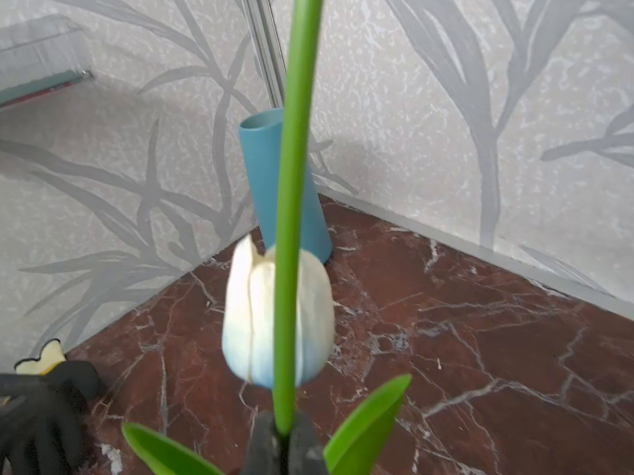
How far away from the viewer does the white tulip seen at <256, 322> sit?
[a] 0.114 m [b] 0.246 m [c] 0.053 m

a

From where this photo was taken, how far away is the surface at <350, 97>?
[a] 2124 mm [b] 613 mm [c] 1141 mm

b

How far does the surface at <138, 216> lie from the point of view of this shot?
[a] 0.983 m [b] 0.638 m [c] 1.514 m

b

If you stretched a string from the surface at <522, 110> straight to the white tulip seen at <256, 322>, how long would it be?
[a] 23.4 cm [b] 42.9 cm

b

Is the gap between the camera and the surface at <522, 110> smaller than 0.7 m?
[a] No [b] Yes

b

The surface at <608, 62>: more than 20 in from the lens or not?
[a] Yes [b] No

b

